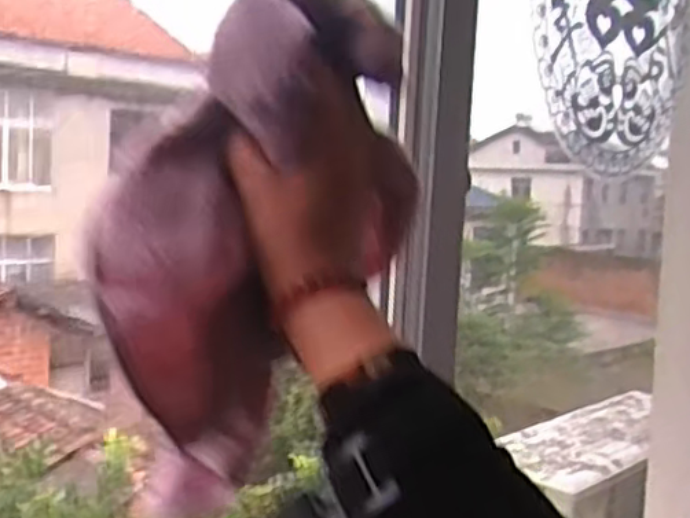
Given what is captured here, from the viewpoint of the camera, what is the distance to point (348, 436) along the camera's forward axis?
382 mm

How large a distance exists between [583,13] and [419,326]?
0.350 metres

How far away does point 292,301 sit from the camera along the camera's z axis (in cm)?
42.1

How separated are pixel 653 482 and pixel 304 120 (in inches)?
38.11

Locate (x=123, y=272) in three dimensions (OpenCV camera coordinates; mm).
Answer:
(-99, 6, 386)

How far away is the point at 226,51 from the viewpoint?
424 millimetres

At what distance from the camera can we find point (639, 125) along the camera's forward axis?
836 millimetres

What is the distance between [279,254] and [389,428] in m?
0.103

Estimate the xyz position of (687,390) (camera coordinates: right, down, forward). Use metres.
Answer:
(0.431, 0.166, 1.078)

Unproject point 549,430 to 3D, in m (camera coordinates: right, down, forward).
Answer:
(0.408, 0.344, 1.723)

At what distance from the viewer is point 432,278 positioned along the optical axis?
58.2cm

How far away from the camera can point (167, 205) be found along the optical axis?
0.409 m

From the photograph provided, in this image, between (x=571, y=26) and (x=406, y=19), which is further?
(x=571, y=26)

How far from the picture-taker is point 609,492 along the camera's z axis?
1.484 m

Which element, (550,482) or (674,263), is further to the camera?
(550,482)

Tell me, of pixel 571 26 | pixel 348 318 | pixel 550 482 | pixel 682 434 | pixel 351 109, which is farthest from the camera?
pixel 550 482

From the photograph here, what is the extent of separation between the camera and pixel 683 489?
111.4cm

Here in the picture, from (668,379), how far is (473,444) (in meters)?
0.828

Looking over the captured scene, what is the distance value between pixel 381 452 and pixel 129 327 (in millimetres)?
122

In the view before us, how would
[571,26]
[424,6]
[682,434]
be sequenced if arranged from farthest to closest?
1. [682,434]
2. [571,26]
3. [424,6]

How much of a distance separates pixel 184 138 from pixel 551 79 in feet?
1.349

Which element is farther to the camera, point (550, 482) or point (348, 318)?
point (550, 482)

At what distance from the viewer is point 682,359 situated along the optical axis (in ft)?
3.513
